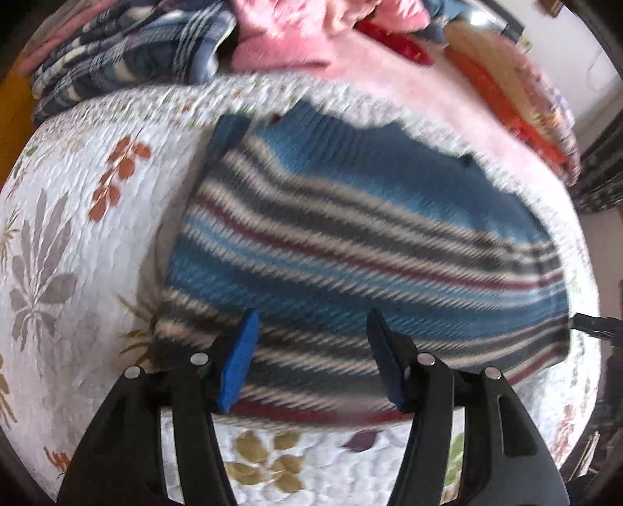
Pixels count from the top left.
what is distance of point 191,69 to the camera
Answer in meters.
The depth is 0.194 meters.

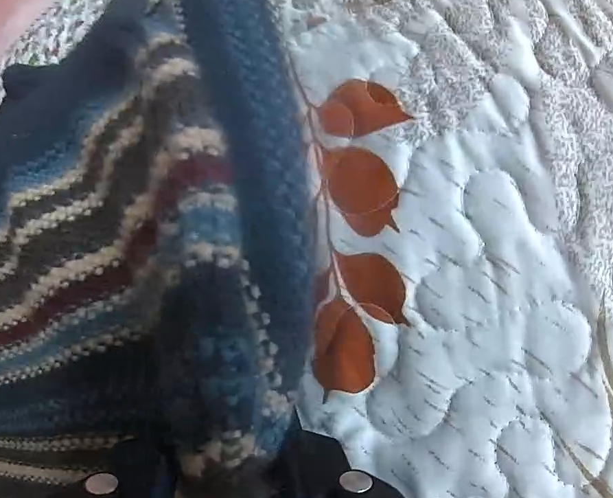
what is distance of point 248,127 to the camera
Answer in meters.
The depth is 0.116 meters.

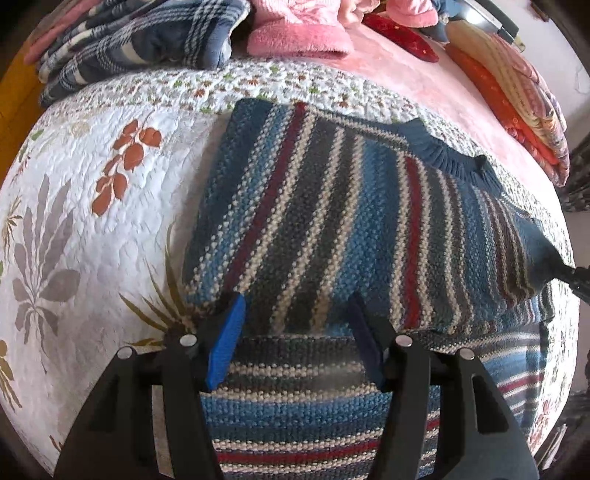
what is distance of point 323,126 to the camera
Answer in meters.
The depth is 0.173 meters.

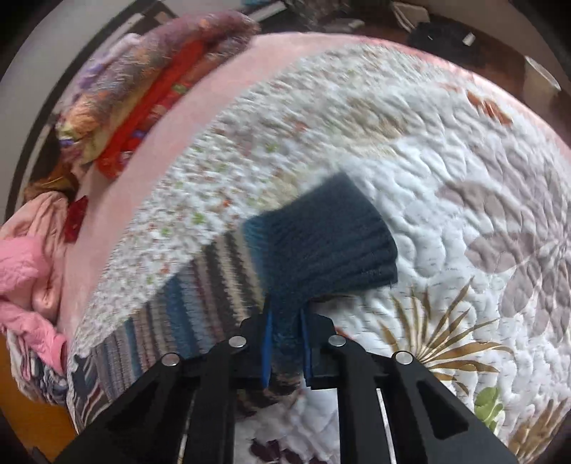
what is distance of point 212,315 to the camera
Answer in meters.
The depth is 0.155 meters.

